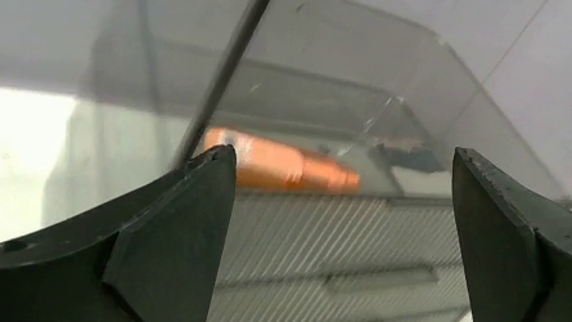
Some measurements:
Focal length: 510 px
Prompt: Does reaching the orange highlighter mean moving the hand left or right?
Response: Left.

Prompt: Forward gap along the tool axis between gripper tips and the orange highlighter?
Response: 2 in.

